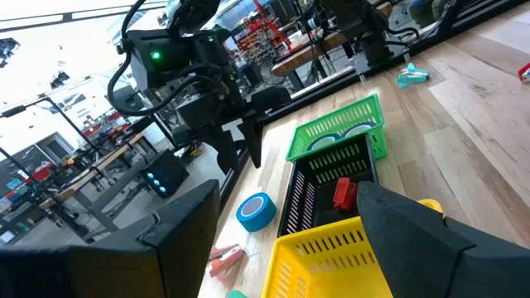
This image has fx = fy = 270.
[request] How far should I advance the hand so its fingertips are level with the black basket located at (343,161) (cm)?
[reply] For the fingertips to be even with the black basket located at (343,161), the arm must advance 26.1 cm.
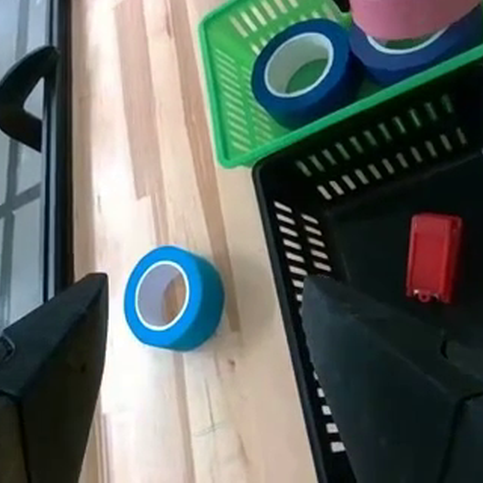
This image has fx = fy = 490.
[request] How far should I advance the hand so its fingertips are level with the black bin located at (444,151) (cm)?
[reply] For the fingertips to be even with the black bin located at (444,151), the arm must advance 13.6 cm.
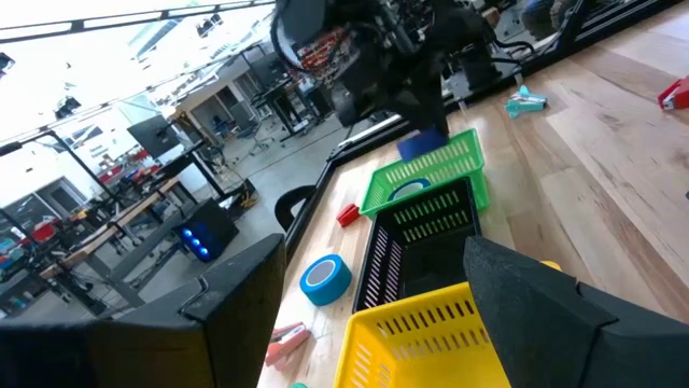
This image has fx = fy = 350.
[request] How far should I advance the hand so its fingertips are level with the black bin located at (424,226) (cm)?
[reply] For the fingertips to be even with the black bin located at (424,226), the arm must advance 26.7 cm.
